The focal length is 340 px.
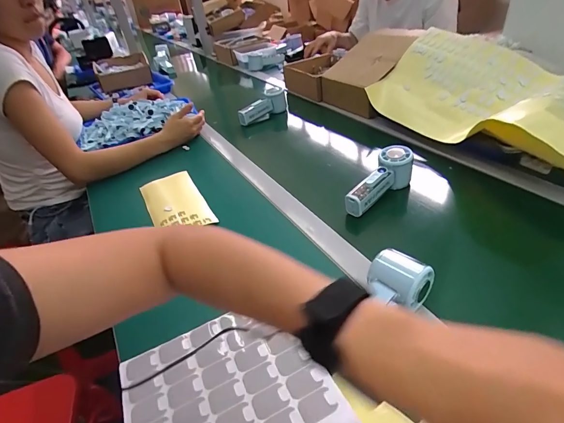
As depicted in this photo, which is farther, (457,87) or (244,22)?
(244,22)

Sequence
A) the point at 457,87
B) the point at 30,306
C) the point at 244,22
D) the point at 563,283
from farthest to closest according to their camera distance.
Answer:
the point at 244,22 > the point at 457,87 > the point at 563,283 > the point at 30,306

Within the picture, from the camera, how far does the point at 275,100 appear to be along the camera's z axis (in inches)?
37.29

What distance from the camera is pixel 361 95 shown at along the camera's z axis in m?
0.847

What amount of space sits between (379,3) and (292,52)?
0.410 m

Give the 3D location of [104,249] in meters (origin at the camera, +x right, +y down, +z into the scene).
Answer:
(-0.147, 0.031, 0.278)

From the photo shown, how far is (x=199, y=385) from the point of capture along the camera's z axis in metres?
0.350

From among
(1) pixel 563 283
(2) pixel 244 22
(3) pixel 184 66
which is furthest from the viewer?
(3) pixel 184 66

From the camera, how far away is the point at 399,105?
0.773m

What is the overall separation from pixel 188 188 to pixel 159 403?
1.465ft

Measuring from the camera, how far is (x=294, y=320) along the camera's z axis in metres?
0.222

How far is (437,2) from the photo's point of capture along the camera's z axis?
3.699 ft

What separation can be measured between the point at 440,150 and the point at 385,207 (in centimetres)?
18.1

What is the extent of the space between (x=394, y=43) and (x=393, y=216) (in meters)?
0.509

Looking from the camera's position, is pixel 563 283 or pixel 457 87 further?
pixel 457 87

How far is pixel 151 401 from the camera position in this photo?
0.344 metres

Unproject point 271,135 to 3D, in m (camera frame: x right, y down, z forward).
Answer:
(-0.030, -0.218, 0.967)

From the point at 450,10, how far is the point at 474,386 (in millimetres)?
1362

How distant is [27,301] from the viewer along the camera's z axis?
0.218m

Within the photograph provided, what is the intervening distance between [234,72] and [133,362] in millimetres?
1300

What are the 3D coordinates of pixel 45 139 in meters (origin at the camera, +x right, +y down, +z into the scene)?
(-0.496, -0.151, 0.706)

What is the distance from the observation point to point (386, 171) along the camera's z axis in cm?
57.2

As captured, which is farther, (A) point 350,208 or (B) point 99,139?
(B) point 99,139
